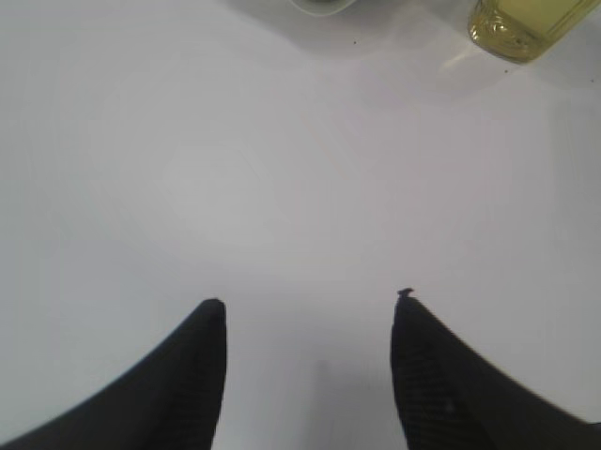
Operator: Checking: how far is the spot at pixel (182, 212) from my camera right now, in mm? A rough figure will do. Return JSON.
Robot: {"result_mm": 325}
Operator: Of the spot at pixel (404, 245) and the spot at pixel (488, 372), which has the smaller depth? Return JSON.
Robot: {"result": "spot at pixel (488, 372)"}
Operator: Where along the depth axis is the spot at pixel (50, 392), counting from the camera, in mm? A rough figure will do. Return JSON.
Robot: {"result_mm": 307}
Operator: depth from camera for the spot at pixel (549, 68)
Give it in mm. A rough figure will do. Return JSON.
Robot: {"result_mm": 348}
